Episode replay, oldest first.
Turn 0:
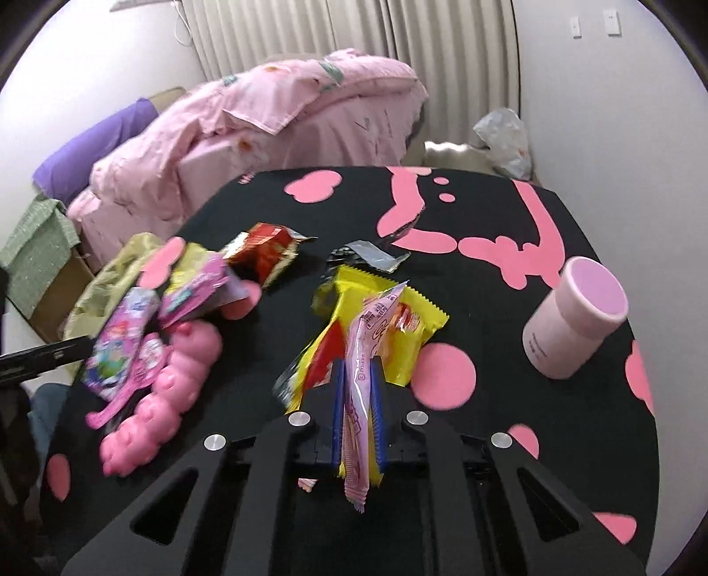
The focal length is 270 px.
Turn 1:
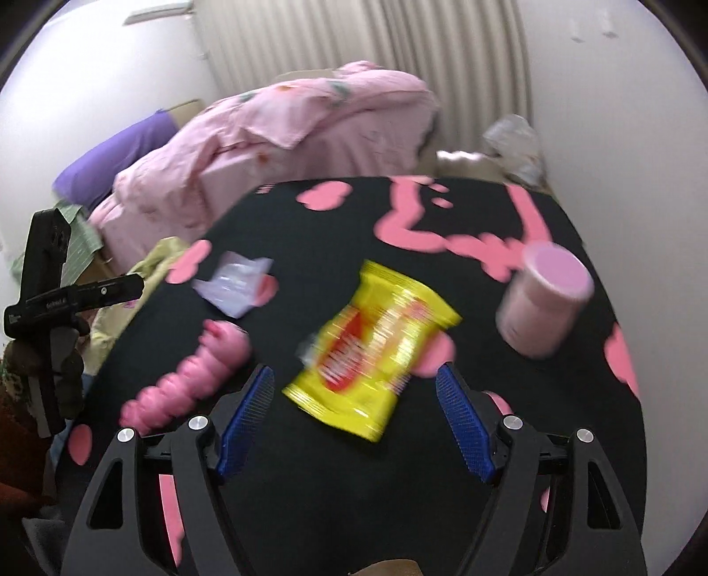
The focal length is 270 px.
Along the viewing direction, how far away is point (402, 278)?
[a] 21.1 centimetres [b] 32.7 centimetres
[a] 21.1 centimetres
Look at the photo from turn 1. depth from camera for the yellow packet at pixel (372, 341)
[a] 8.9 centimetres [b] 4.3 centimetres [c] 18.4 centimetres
[c] 18.4 centimetres
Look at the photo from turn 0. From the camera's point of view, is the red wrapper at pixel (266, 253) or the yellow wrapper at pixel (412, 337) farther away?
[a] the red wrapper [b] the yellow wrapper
[a] the red wrapper
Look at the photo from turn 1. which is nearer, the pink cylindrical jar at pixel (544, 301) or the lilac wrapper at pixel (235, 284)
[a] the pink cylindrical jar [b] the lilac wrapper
[a] the pink cylindrical jar
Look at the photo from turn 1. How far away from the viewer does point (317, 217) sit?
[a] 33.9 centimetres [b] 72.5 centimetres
[a] 33.9 centimetres
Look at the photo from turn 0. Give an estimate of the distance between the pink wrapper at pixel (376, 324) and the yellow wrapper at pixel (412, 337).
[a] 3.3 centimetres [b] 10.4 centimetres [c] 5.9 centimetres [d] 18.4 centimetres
[a] 3.3 centimetres
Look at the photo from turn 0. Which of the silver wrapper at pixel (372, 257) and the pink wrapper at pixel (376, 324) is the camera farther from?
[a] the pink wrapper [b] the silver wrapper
[b] the silver wrapper
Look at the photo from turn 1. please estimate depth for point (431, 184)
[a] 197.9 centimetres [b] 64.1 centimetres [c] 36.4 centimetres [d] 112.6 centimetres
[c] 36.4 centimetres
